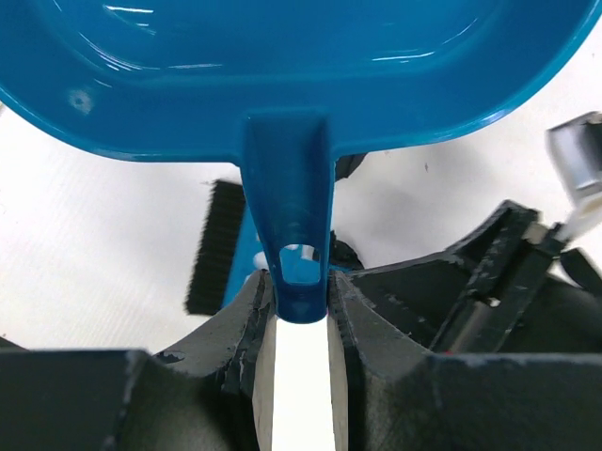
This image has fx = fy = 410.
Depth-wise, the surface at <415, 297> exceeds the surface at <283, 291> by 4.1 inches.
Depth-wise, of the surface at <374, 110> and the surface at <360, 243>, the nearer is the surface at <374, 110>.
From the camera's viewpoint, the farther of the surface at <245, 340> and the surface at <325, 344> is the surface at <325, 344>.
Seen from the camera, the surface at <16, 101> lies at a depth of 3.2 inches.
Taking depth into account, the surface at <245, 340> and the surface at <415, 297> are 6.3 inches apart.
